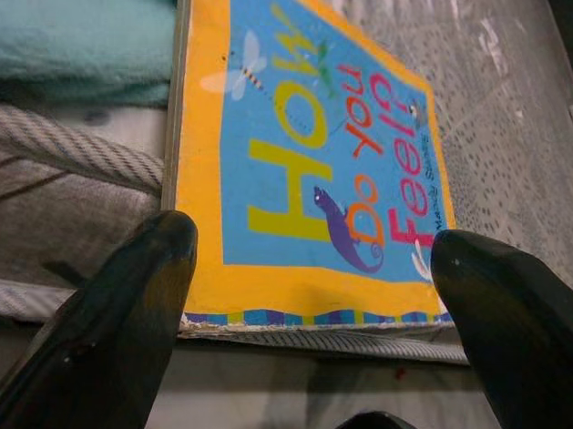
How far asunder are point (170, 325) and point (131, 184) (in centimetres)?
6.6

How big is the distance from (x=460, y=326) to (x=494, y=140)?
1.522 feet

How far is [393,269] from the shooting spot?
0.18m

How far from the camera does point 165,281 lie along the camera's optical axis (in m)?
0.08

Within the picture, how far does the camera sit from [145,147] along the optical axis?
143mm

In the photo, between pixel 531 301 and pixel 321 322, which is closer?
pixel 531 301

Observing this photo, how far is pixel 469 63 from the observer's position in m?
0.51

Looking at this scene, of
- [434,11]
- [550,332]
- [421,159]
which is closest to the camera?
[550,332]

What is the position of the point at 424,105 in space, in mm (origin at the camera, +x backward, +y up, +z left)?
(-259, 77, -97)

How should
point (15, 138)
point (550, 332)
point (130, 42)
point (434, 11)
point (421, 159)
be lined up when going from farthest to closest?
point (434, 11), point (421, 159), point (130, 42), point (15, 138), point (550, 332)

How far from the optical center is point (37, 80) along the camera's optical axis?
0.12m

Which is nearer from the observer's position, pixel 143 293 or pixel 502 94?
pixel 143 293

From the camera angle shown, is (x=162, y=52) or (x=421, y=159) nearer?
(x=162, y=52)

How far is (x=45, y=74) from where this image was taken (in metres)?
0.11

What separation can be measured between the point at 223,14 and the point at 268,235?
0.09m

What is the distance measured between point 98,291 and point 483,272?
7.5cm

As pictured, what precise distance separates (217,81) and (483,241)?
0.10m

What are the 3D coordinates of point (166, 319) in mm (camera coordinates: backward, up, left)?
(-80, -22, 26)

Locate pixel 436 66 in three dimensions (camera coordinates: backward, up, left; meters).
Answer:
(-0.425, 0.171, -0.174)

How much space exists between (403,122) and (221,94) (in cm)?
13.6

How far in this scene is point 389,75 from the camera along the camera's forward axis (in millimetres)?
235

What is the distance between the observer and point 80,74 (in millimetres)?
120

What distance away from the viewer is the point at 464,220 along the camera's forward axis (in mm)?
346
